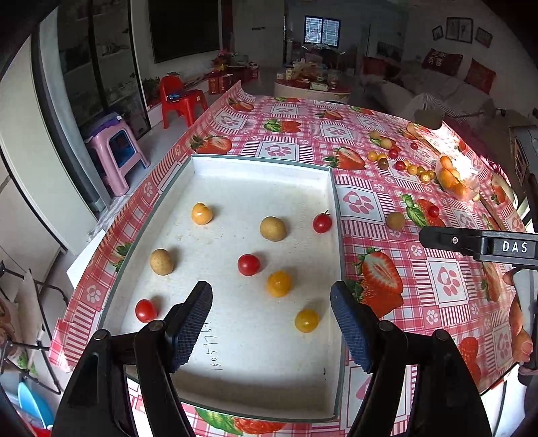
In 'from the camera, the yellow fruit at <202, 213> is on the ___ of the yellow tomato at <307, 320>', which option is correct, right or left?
left
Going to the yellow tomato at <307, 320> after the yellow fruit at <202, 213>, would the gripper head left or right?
right
